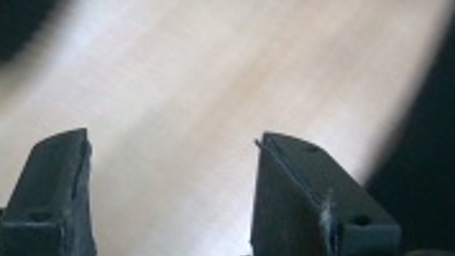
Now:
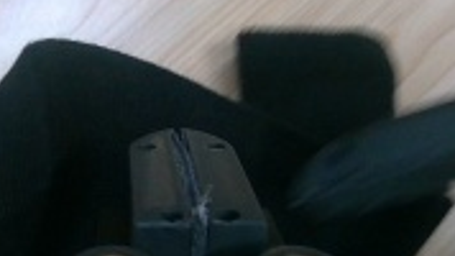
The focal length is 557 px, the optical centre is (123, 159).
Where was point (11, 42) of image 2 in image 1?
out of view
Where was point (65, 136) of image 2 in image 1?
out of view
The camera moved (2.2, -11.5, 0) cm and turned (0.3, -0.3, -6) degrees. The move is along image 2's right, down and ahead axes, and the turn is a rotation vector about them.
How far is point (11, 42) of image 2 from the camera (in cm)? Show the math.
Same point in image 1: out of view, so can't triangulate
Depth: about 20.3 cm
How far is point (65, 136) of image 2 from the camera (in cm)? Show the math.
Same point in image 1: out of view, so can't triangulate
Depth: about 19.0 cm
